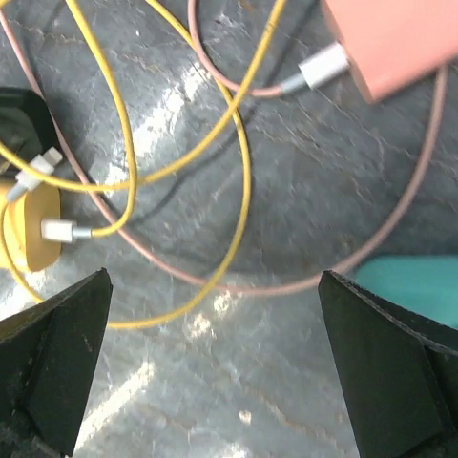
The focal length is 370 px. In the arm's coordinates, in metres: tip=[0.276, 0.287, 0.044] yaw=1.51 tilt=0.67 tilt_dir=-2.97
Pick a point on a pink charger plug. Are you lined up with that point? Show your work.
Pink charger plug: pixel (394, 40)
Going straight down, the gripper lands at: (225, 262)
Offset right in the picture ≈ 0.061 m
Offset up in the picture ≈ 0.088 m
Picture right, in the arm's axes = (cos(yaw), sin(yaw)) = (cos(1.51), sin(1.51)) = (0.061, 0.998)
Picture up, in the arm's axes = (-sin(yaw), cos(yaw)) = (-0.998, 0.061)
Move = offset right * picture right + offset up * picture up = 0.061 * (0.061, 0.998) + 0.088 * (-0.998, 0.061) = (-0.084, 0.066) m
New position = tip + move = (0.276, 0.287) + (-0.084, 0.066) = (0.192, 0.353) m
Distance to move = sqrt((-0.084)^2 + 0.066^2) = 0.107 m
Lined up (within 0.02 m)? 0.107 >= 0.02, so no
